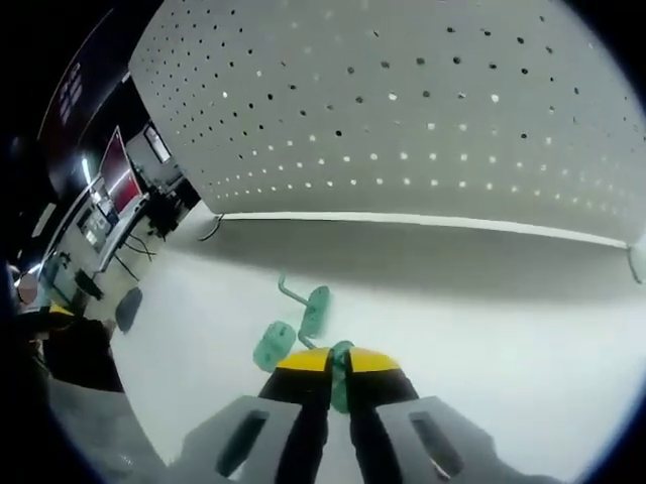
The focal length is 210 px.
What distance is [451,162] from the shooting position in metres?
0.144

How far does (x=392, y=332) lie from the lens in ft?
0.476

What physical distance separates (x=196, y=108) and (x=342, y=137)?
184 millimetres

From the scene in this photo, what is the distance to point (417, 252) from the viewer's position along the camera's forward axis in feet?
0.605

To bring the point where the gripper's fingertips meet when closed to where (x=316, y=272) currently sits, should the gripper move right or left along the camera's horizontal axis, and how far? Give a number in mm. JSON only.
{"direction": "left", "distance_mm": 30}

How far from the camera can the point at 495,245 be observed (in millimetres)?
160

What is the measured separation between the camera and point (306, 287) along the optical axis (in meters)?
0.196

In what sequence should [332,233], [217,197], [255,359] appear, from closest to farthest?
[255,359]
[332,233]
[217,197]

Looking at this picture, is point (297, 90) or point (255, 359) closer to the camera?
point (297, 90)

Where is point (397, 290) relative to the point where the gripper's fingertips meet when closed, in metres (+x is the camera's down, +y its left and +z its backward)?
(-0.020, -0.039, -0.039)

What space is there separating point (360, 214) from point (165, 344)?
12.16 inches

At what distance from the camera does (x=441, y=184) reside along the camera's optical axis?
163 mm

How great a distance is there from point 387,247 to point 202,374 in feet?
0.749

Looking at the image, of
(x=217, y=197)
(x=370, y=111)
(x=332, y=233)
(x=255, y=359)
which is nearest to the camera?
(x=370, y=111)

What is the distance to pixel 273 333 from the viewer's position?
0.166 meters

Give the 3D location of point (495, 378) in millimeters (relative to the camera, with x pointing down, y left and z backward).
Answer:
(89, -108, -94)

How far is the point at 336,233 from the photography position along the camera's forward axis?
232 mm

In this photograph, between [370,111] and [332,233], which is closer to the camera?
[370,111]

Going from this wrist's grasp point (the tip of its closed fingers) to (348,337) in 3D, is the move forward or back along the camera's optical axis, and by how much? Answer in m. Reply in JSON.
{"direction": "forward", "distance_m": 0.025}

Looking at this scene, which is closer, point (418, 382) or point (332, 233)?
point (418, 382)

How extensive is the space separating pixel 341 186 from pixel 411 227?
81 mm

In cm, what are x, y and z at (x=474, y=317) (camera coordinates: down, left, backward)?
(5.2, -10.4, -12.9)

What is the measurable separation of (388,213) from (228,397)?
23.7cm

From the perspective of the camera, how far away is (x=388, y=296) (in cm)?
16.5

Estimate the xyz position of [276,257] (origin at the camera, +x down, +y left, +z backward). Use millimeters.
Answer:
(11, 68, -236)

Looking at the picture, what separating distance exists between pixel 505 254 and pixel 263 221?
30.0 cm

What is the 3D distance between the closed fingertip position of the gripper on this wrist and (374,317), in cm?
3.5
